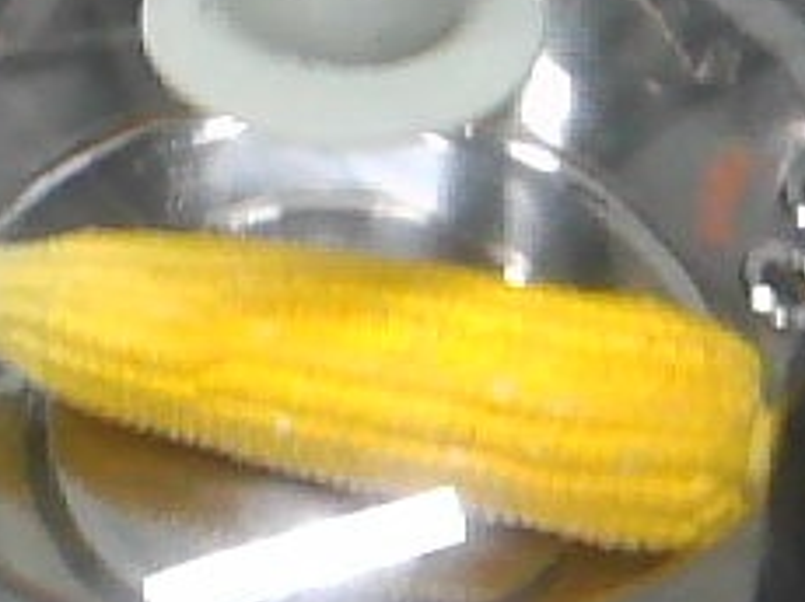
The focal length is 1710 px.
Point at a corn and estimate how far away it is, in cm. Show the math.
Location: (603, 418)
Edges: (316, 478), (365, 256)
Size in the image = √((365 − 316)² + (478 − 256)²) = 227 px
Physical size ≈ 4.6 cm
Depth = focal length × physical size / size in the image = 1710 × 4.6 / 227 = 34.7 cm
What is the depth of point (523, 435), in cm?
33.3
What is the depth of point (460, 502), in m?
0.346
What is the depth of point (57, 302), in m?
0.355
